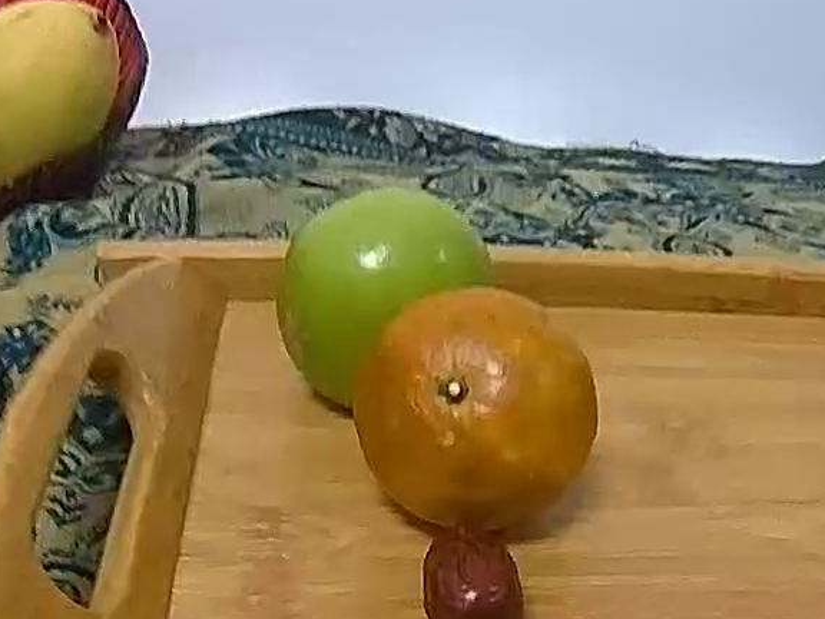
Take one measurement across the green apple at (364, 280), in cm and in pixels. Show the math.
Physical span ≈ 5.6 cm
Endpoints: (288, 348), (450, 205)
Apparent span = sqrt((450 - 288)^2 + (348 - 205)^2) = 216 px
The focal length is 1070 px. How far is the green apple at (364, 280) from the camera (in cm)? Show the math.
Distance from the camera = focal length * physical span / apparent span = 1070 * 5.6 / 216 = 27.7 cm
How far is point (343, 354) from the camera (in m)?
0.264
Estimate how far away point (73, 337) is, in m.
0.240
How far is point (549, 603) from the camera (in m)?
0.230
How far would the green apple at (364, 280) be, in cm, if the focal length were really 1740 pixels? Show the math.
Distance from the camera = focal length * physical span / apparent span = 1740 * 5.6 / 216 = 45.1 cm
